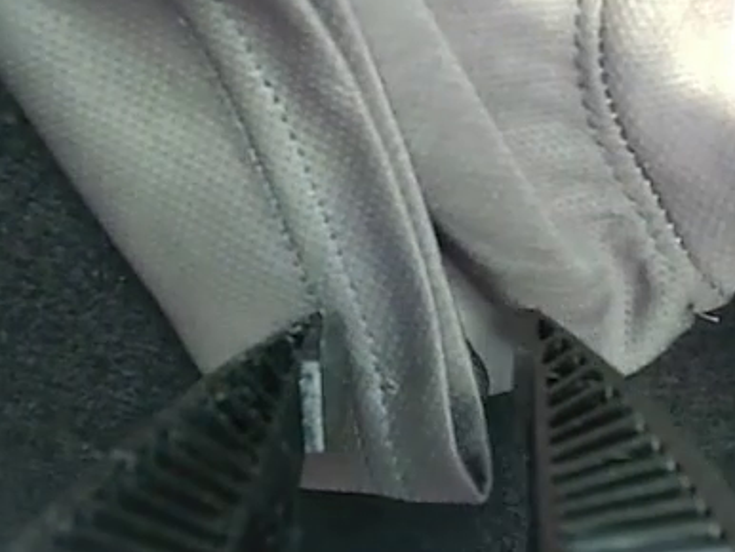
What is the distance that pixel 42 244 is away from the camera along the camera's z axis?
143mm

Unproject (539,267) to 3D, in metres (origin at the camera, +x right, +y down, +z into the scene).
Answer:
(0.026, -0.001, 0.130)

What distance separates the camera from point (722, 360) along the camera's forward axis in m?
0.152

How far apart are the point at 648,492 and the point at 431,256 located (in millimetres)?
49

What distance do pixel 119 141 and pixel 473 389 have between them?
0.066m

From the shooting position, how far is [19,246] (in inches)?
5.64

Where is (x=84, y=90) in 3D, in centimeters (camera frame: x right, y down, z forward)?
(-4.0, -2.6, 12.0)

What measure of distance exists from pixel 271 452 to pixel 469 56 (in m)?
0.059

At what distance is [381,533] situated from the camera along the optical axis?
17.0 cm

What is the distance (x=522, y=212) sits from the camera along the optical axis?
0.126 m

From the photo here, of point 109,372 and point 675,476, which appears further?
point 109,372

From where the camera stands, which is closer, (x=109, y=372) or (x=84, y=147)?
(x=84, y=147)

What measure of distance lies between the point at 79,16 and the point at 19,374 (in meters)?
0.068

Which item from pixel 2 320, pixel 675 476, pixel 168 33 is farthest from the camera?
pixel 2 320

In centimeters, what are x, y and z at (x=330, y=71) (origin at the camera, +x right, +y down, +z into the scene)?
(-0.5, -2.8, 11.7)

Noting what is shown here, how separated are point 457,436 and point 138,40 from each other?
0.260 feet

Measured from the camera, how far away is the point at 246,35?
0.382ft

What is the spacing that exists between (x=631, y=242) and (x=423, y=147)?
0.035 metres

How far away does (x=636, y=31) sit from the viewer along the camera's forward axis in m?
0.112

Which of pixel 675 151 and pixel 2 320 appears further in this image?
pixel 2 320

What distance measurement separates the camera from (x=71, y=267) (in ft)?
0.476

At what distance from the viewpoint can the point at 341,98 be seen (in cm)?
11.8

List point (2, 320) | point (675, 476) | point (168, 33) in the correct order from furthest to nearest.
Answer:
point (2, 320), point (168, 33), point (675, 476)
